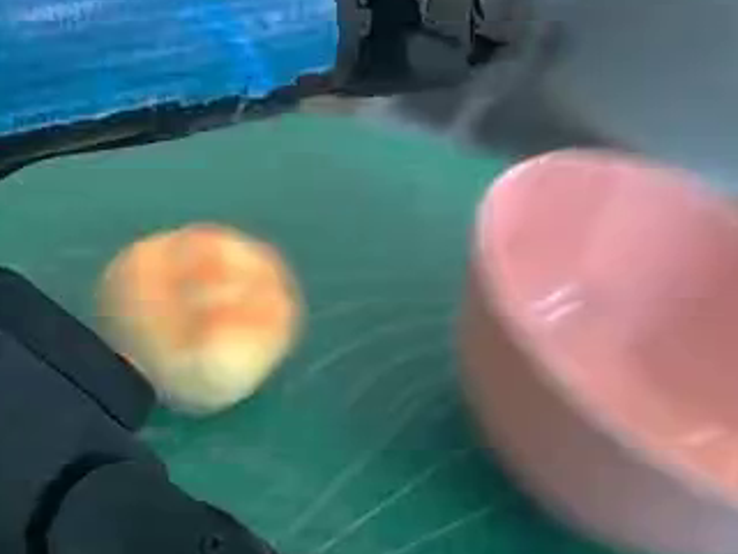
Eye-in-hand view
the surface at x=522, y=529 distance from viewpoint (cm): 36.7
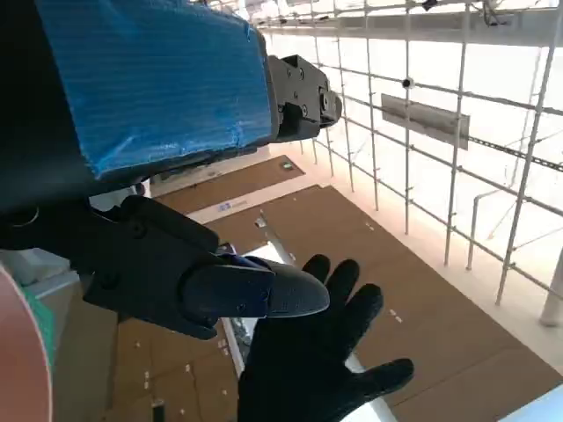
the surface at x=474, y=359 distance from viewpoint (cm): 207.5
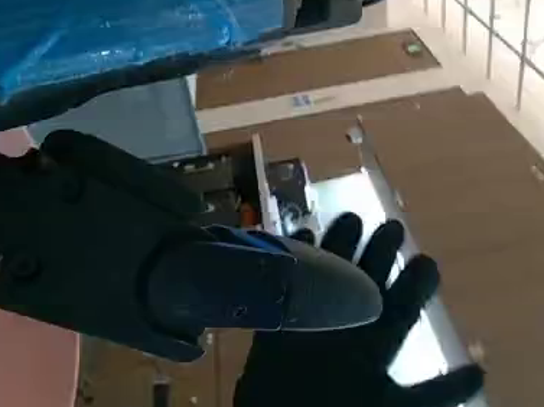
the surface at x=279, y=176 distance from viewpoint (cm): 315.8
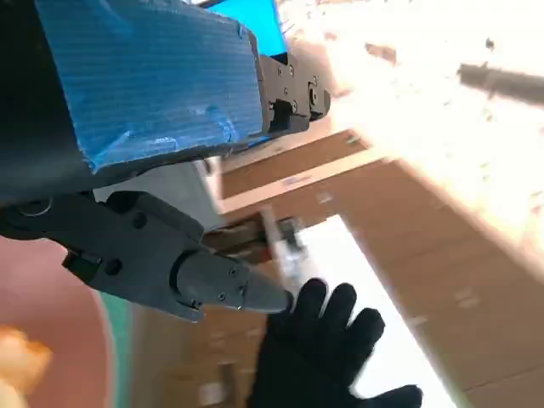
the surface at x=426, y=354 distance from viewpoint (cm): 195.5
